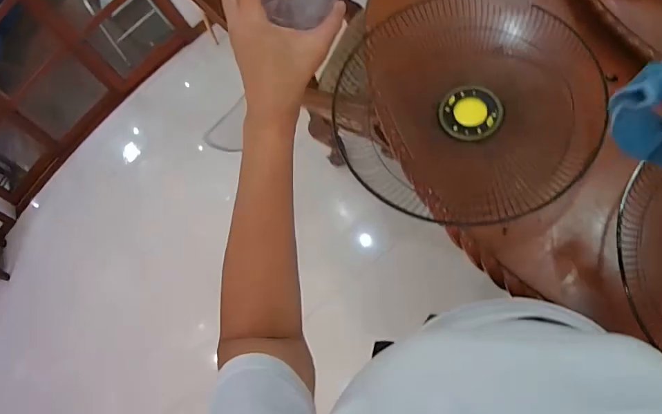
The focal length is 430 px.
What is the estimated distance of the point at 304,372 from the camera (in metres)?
0.394

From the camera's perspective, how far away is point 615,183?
0.538 metres

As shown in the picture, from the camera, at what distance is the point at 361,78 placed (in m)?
0.778

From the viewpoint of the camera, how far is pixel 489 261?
59.7 cm

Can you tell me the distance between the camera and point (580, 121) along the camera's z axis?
0.583m

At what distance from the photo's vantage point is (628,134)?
1.089 feet

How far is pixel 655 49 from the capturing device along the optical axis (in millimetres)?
511
